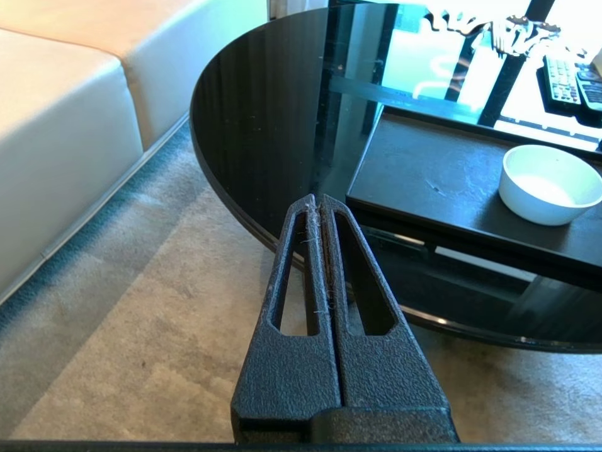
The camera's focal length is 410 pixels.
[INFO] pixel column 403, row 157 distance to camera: 24.0 in.
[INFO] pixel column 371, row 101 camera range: 28.6 in.
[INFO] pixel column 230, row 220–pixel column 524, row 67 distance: 29.9 in.
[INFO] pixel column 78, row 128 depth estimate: 31.8 in.
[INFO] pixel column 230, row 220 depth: 43.5 in.
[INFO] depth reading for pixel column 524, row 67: 33.7 in.
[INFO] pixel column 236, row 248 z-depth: 40.9 in.
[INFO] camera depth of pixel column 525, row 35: 38.0 in.
